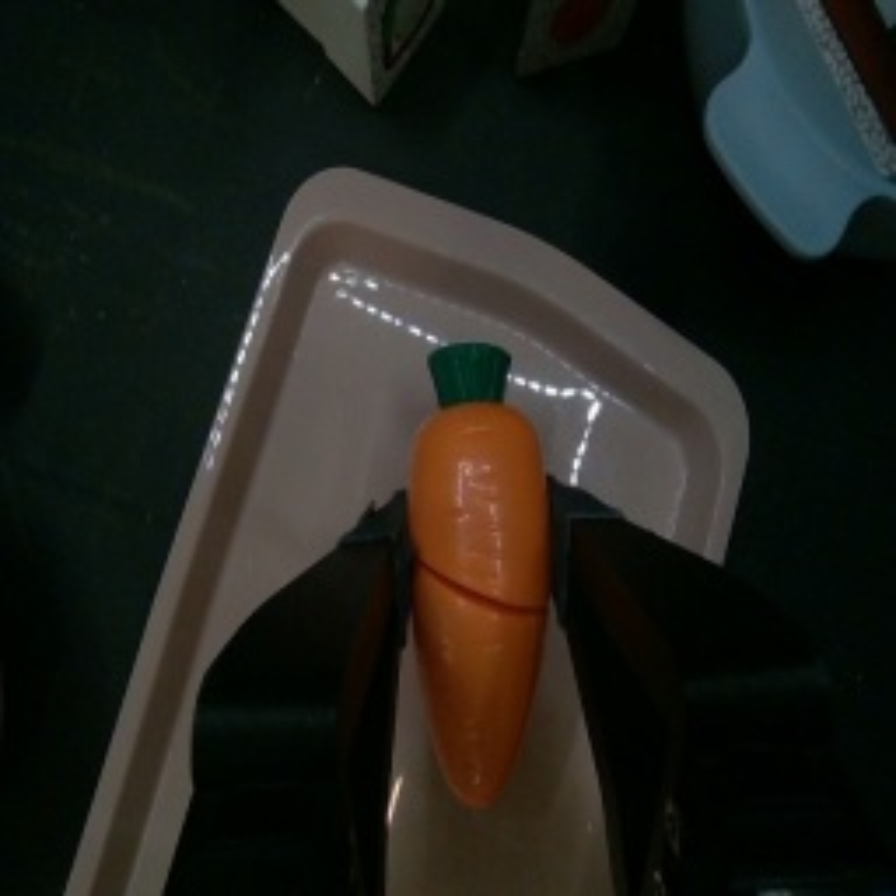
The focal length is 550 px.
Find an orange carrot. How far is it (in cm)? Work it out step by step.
Position in the image: (477, 649)
Edge pixels: (415, 578), (548, 571)
Span in the image = sqrt((548 - 415)**2 + (578 - 571)**2) = 133 px
True span ~ 3.0 cm
Depth = focal length * true span / span in the image = 550 * 3.0 / 133 = 12.4 cm
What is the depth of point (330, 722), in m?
0.071
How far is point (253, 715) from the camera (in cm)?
7.1
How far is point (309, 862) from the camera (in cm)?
6.5
